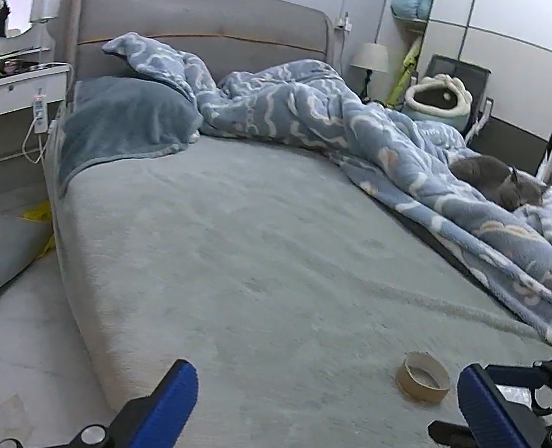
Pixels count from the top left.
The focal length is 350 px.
Calculate the distance from the point at (59,390) to the point at (192,234). Measure in cm. A rough figure will do.
Answer:
58
How far into the scene is the point at (59,390), counting from the camera? Measure in cm. A rough figure will do.
Answer:
65
Of the point at (192,234) and the point at (304,355), which has the smaller depth?
Answer:
point at (304,355)
